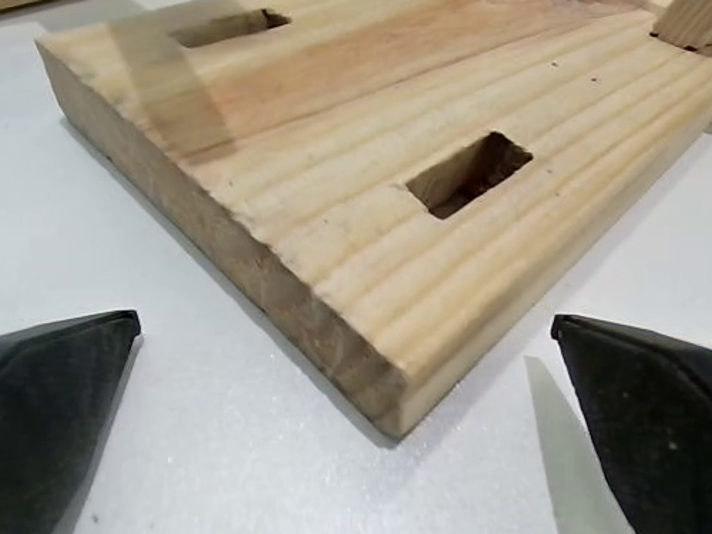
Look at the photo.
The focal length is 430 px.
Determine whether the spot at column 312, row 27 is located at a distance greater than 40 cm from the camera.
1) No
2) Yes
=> 1
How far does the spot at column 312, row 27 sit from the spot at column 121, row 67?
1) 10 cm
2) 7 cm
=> 2
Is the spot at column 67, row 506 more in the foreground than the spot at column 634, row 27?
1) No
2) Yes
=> 2
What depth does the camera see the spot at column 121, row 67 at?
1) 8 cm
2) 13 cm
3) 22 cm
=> 2
